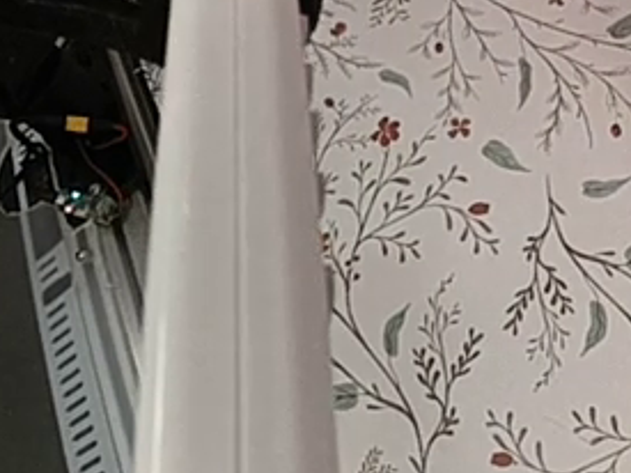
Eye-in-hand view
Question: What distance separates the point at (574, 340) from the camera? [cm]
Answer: 35.7 cm

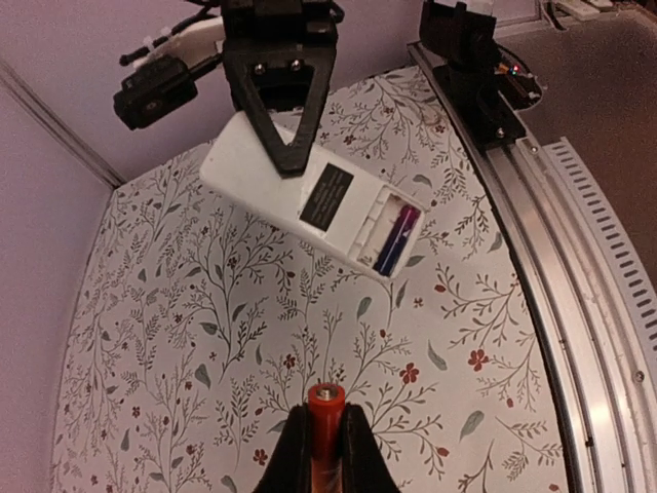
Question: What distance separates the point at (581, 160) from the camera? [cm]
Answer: 33.0 cm

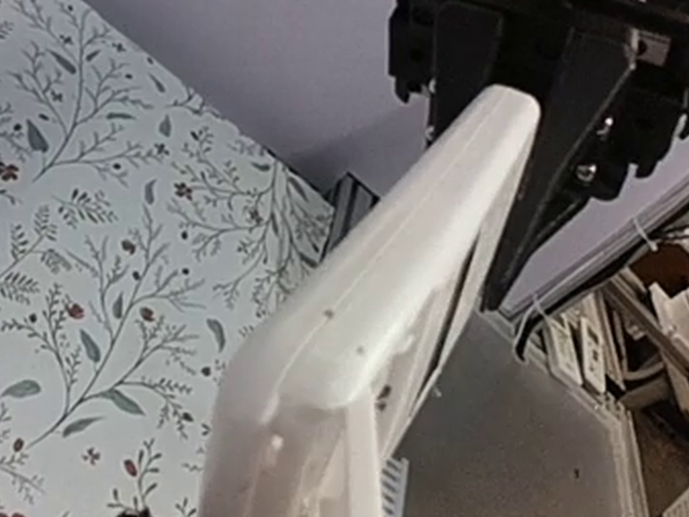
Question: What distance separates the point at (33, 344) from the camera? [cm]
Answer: 38.6 cm

